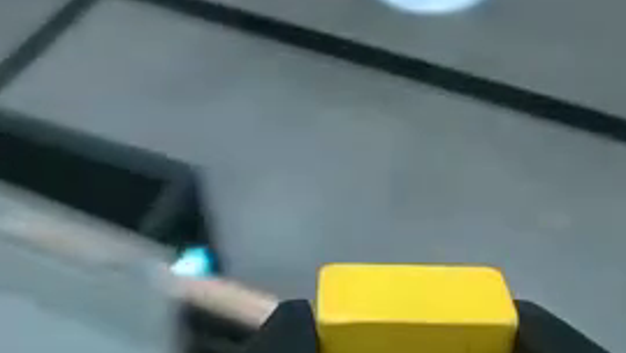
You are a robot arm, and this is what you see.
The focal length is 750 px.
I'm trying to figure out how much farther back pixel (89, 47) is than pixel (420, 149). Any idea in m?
0.28 metres
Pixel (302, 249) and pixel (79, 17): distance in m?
0.93 metres
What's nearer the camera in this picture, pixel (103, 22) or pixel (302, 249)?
Pixel (302, 249)
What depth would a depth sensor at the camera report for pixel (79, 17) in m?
1.93 metres
